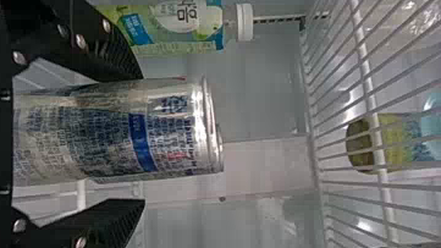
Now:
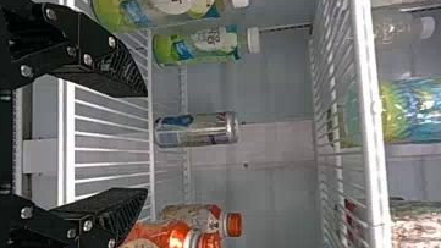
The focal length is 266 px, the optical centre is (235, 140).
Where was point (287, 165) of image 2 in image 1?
[279, 196]
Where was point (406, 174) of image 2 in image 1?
[416, 199]
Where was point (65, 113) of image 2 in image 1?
out of view
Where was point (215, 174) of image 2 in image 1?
[180, 213]
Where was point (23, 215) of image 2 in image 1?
on the gripper
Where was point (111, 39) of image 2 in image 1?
moved
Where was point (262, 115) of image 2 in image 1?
[241, 131]
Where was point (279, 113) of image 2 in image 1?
[264, 128]
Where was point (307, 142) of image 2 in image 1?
[302, 165]
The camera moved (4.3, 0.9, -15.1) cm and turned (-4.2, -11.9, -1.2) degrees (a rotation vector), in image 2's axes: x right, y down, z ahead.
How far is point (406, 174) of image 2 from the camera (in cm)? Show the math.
Same point in image 1: (416, 199)
Lens distortion: small
Corrected for the turn = (416, 199) rotated by (4.2, 11.9, 1.2) degrees = (506, 193)
Shift in x = 506 - 406 = 100 px
Pixels from centre = 506 - 235 = 271 px
Depth = (focal length · move right - pixels from centre · move ahead) / shift = (266 · 4.3 - 271 · (-15.1)) / 100 = (1143.8 - (-4092.1)) / 100 = 5235.9 / 100 = 52.4 cm
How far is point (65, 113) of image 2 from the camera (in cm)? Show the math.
Same point in image 1: out of view, so can't triangulate
Depth ≈ 26.2 cm
